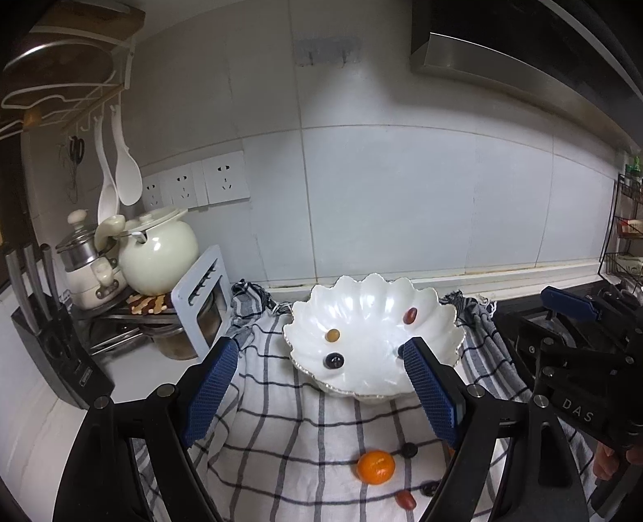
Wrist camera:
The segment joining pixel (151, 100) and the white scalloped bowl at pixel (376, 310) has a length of 63 centimetres.
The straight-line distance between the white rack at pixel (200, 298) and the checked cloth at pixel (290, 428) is 24 centimetres.
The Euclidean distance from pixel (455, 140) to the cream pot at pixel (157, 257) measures 56 centimetres.
